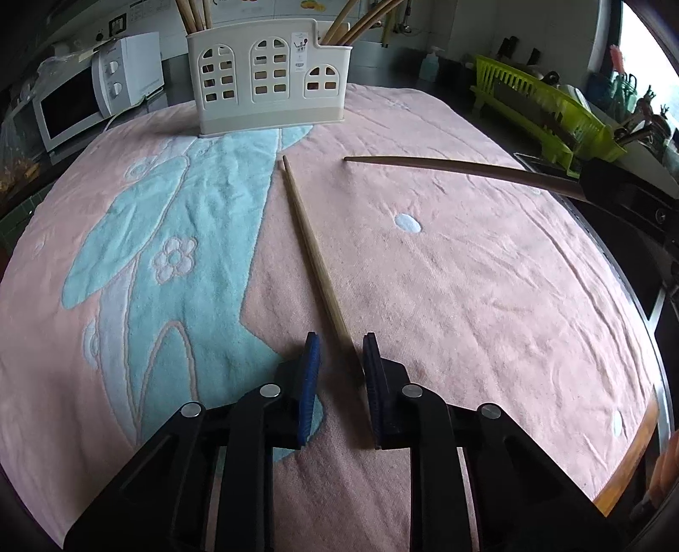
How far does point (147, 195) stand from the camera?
191 mm

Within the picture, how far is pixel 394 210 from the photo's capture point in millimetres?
200

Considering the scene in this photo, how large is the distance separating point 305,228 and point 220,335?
90 millimetres

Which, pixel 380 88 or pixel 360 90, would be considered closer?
pixel 360 90

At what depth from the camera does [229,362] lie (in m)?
0.119

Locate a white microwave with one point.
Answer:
(91, 102)

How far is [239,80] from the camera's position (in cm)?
22.1

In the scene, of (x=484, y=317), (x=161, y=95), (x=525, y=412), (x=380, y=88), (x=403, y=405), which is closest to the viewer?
(x=403, y=405)

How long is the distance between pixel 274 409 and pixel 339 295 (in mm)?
85

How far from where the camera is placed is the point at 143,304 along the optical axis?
13.1 cm

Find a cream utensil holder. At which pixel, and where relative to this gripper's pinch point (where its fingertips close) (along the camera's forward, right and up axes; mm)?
(270, 81), offset (103, -83, 257)

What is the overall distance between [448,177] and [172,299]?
26.6 centimetres

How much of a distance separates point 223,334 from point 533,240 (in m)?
0.267

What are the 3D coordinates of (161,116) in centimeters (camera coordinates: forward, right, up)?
(34.2, -34.7, 30.3)

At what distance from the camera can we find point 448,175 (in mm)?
246

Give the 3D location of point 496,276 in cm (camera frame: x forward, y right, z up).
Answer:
(16.9, 11.3, -0.1)

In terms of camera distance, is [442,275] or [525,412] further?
[442,275]

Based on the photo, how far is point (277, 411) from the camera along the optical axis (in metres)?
0.072

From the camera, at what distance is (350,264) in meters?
0.163
